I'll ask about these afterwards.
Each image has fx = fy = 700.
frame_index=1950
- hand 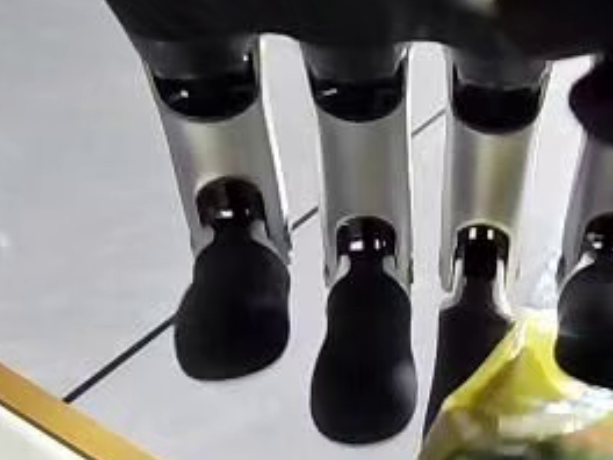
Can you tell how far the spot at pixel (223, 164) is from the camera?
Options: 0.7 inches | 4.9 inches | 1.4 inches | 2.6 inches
4.9 inches
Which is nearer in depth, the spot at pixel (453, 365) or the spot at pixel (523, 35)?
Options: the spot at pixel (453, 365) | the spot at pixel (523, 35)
the spot at pixel (523, 35)
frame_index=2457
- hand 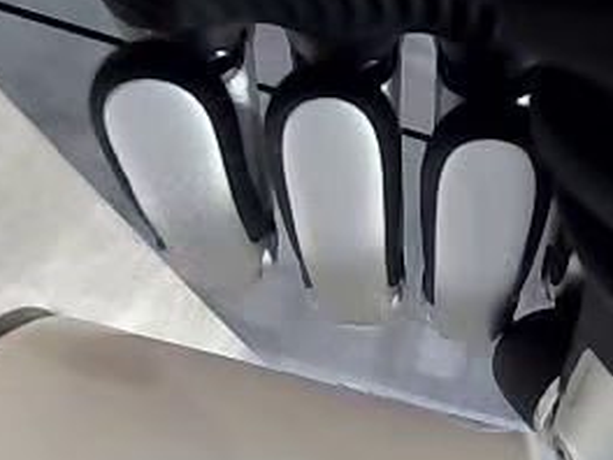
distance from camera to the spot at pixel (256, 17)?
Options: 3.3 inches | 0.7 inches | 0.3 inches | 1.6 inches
3.3 inches
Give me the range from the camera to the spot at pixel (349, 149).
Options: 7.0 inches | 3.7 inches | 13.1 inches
3.7 inches
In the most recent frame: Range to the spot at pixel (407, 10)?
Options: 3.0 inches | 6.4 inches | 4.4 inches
3.0 inches
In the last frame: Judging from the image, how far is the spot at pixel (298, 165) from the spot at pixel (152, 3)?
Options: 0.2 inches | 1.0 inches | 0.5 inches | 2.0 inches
1.0 inches
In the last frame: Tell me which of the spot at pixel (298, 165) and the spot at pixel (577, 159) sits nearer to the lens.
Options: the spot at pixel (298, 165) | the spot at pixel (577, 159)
the spot at pixel (577, 159)
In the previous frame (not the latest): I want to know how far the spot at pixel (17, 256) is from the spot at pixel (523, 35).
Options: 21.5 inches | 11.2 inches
21.5 inches
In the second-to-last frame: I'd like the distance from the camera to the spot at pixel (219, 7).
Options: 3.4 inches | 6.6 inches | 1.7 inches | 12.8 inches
3.4 inches
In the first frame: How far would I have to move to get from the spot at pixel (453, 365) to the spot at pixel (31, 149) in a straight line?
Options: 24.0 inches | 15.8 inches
24.0 inches
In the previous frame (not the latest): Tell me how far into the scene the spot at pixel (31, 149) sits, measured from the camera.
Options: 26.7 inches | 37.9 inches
26.7 inches
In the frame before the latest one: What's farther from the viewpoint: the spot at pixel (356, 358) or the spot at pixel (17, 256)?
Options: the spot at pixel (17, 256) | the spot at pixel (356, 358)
the spot at pixel (17, 256)
